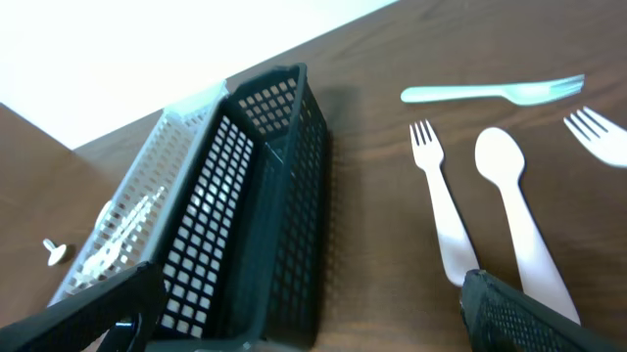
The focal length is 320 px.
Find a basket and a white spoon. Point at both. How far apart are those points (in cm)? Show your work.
Basket: at (236, 248), depth ≈ 34.1 cm
White spoon: at (500, 159), depth ≈ 26.1 cm
Difference in the image plane ≈ 25.3 cm
Depth difference = 34.1 - 26.1 = 8.0 cm
Total distance = √(difference in the image plane² + depth difference²) = √(25.3² + 8.0²) = 26.5 cm
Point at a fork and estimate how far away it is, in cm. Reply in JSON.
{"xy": [598, 133], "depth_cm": 23.6}
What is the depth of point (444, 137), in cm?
30.4
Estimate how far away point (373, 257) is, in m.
0.26
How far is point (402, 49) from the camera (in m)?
0.43
